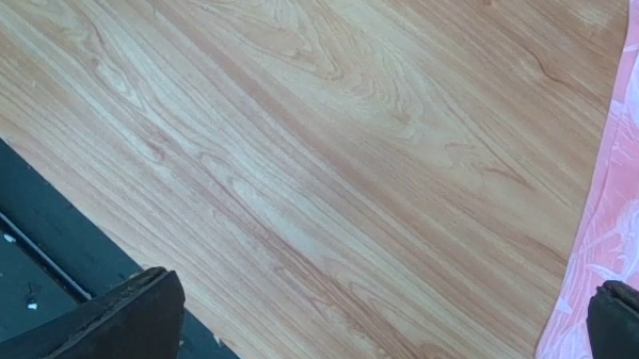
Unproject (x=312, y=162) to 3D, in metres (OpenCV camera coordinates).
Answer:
(-0.003, -0.010, 0.418)

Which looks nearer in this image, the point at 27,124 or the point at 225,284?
the point at 225,284

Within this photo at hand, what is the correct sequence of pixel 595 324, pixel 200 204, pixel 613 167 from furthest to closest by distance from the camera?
pixel 200 204 > pixel 613 167 > pixel 595 324

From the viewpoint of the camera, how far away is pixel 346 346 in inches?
15.56

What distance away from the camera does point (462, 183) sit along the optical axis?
402mm

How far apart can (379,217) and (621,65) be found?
0.172m

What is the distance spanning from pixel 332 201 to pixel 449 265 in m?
0.079

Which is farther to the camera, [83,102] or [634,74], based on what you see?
[83,102]

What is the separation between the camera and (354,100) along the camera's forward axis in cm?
42.0

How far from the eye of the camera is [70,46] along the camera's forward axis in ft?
1.489

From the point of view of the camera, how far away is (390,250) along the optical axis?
1.316 ft

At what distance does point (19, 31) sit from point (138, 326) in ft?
1.269

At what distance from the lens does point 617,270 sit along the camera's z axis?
14.82 inches

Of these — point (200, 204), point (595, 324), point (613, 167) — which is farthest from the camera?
point (200, 204)

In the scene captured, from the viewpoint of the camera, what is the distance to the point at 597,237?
0.383 meters

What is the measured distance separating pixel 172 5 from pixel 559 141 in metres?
0.254

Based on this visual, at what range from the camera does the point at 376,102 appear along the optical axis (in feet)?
1.372

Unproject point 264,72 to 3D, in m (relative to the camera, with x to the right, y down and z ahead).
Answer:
(-0.033, -0.065, 0.432)

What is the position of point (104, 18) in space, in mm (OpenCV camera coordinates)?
(-134, -101, 454)

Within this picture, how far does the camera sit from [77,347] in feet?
0.344

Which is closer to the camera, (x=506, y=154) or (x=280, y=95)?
(x=506, y=154)

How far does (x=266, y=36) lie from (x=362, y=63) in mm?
62

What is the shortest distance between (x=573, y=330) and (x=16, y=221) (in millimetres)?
343
